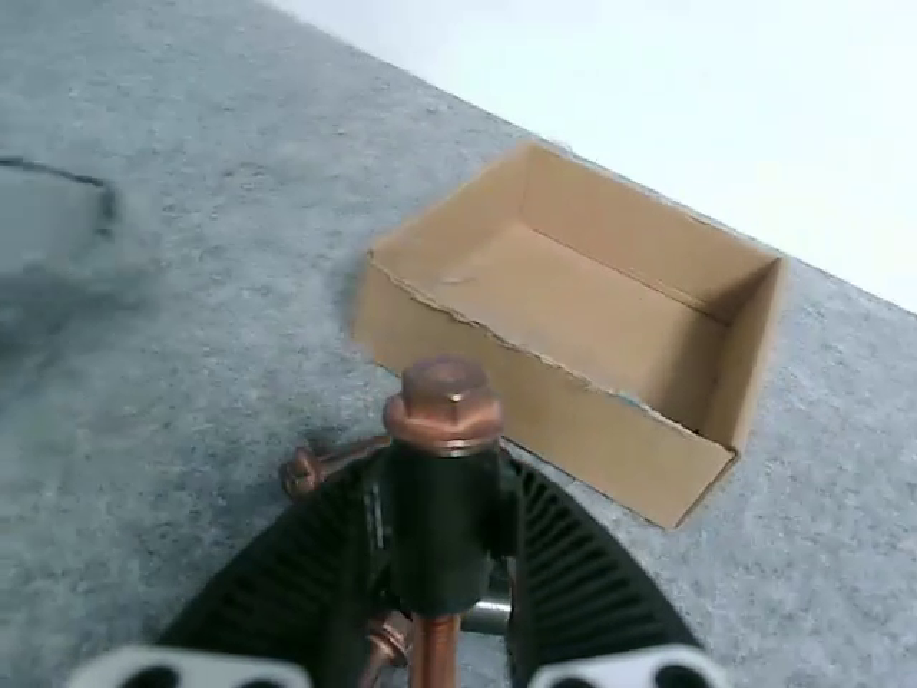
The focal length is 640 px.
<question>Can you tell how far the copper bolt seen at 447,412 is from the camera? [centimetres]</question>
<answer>10.7</answer>
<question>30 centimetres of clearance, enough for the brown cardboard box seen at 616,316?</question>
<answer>Yep.</answer>
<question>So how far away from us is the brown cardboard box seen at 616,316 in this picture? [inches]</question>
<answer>13.1</answer>
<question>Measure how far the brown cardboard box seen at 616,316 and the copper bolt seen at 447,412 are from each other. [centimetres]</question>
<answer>24.1</answer>
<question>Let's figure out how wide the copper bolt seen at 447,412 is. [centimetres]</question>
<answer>2.0</answer>
